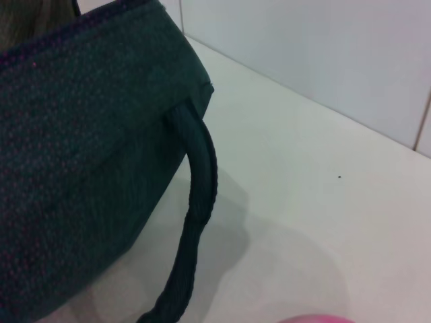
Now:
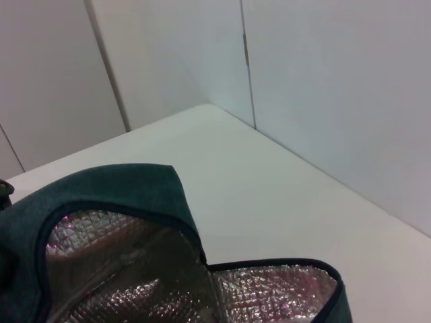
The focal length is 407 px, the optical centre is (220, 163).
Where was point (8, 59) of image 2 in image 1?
out of view
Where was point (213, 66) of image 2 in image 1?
out of view
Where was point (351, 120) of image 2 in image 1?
out of view
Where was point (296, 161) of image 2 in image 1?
[217, 56]
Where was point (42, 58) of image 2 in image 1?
out of view
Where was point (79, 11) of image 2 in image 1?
out of view
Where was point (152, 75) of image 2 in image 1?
out of view
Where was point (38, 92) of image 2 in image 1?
out of view
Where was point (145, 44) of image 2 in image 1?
out of view
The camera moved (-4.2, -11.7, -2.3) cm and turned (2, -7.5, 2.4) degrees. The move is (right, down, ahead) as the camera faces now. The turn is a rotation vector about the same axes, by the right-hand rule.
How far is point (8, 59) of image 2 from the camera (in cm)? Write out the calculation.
In image 1: out of view, so can't triangulate
Depth by eye ≈ 126.4 cm
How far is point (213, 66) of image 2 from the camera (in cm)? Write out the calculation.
In image 1: out of view, so can't triangulate
Depth by eye ≈ 63.6 cm
